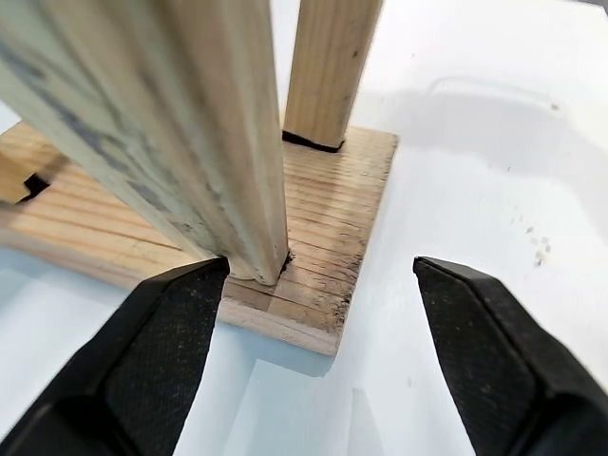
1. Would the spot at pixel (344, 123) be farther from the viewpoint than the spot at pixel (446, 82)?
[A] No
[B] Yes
A
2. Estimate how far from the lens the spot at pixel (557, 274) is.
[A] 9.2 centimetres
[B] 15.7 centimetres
B
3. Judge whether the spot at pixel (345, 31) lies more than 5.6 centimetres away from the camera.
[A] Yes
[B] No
A
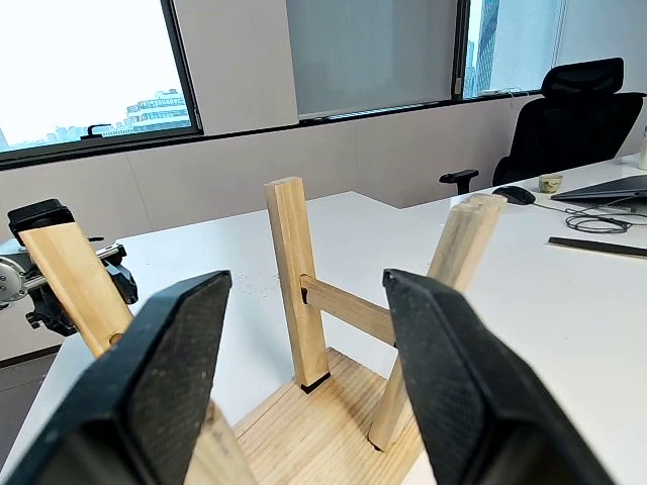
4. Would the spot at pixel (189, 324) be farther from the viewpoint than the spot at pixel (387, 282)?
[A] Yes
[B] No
B
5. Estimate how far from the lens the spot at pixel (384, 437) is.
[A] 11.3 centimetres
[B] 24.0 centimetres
B
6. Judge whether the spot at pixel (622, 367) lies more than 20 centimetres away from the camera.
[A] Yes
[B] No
A
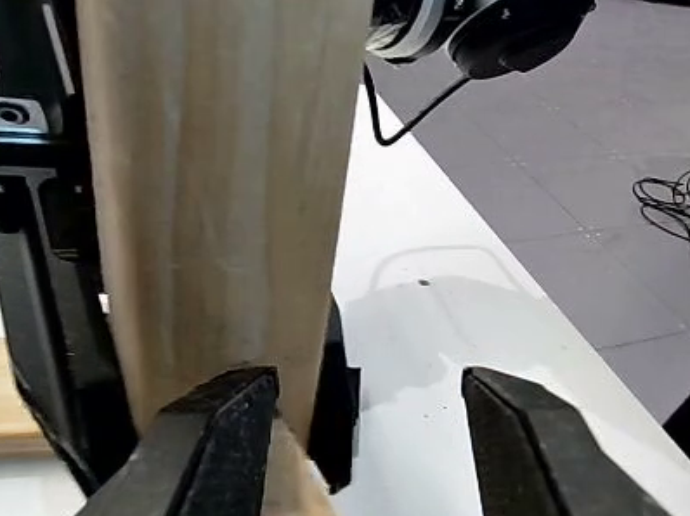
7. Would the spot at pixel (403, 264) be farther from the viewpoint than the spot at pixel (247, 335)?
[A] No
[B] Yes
B
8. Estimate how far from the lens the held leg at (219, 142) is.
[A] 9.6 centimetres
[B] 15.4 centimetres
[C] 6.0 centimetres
A
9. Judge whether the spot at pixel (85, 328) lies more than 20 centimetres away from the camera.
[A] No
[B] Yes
A
